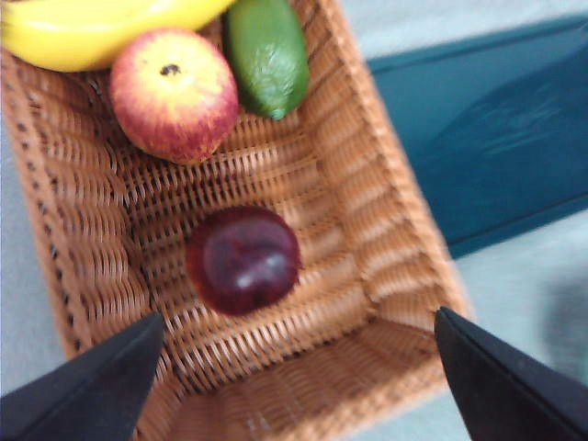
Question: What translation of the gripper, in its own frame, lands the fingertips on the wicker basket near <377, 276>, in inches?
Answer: 2 to the right, 2 down, 5 forward

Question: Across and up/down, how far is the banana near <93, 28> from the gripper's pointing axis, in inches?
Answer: 4 to the left, 4 up

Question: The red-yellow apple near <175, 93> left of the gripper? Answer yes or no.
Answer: Yes.

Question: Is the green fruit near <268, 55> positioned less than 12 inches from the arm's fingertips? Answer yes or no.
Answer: Yes.

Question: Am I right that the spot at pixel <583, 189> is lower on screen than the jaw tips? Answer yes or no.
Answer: No.

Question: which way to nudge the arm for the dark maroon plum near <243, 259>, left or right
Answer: left

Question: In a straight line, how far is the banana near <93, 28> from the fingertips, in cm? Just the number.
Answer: 20

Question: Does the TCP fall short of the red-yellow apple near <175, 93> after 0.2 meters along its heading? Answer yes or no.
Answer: No.

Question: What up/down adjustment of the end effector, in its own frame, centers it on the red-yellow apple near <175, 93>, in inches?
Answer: 2 up

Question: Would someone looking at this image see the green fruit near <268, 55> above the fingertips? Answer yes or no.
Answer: Yes.

